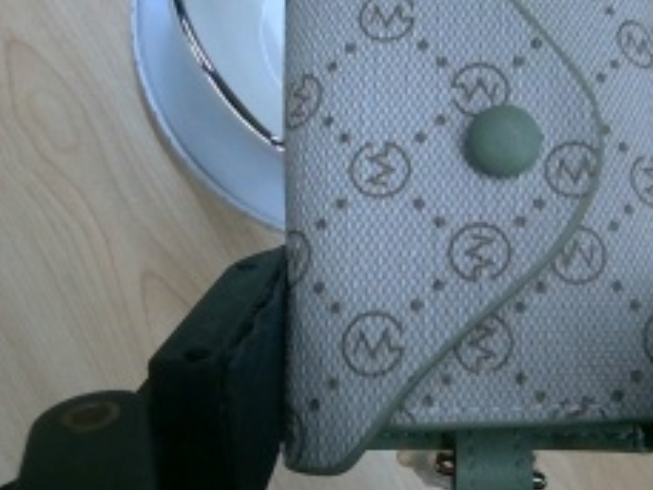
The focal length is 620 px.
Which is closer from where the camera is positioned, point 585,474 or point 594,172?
point 594,172

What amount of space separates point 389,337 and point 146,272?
19.0 centimetres

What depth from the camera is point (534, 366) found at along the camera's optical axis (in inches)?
3.13

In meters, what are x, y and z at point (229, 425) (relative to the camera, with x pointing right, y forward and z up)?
(-0.010, 0.069, -0.020)

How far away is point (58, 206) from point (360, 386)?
0.656 ft

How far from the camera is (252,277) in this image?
0.088 metres

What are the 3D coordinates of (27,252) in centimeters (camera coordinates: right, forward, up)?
(-10.8, 24.8, -0.3)

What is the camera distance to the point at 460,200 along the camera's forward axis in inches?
3.28

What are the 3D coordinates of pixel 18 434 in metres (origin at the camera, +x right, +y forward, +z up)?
(-0.110, 0.245, -0.069)

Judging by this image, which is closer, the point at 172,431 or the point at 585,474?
the point at 172,431

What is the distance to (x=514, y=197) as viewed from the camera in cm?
8.2

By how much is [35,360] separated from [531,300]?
0.216 meters

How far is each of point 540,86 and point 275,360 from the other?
5.3 centimetres

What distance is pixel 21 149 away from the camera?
0.815 feet

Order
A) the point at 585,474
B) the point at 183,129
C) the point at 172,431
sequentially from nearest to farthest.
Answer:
1. the point at 172,431
2. the point at 183,129
3. the point at 585,474

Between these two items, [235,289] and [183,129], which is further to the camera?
[183,129]

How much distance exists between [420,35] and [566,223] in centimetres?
3.4

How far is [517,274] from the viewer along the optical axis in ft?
0.265

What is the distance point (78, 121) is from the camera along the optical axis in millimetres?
252

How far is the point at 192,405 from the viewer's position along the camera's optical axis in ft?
0.225

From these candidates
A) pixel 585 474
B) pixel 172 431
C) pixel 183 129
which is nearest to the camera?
pixel 172 431

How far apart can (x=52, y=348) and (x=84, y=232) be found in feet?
0.147

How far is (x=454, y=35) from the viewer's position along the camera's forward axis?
3.44 inches
